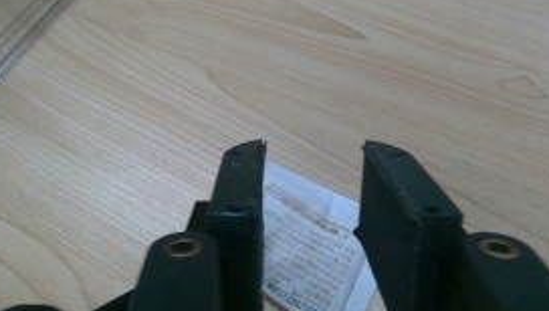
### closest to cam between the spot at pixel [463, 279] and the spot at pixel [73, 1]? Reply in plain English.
The spot at pixel [463, 279] is closer to the camera.

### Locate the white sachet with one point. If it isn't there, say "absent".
[311, 257]

